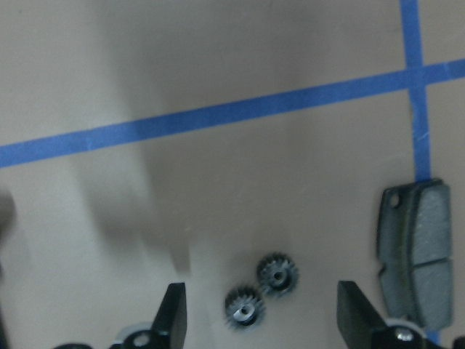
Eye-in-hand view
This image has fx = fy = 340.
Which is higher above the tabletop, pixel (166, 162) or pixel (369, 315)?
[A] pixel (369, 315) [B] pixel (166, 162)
A
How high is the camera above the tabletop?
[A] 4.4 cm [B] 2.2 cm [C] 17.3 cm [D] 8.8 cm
C
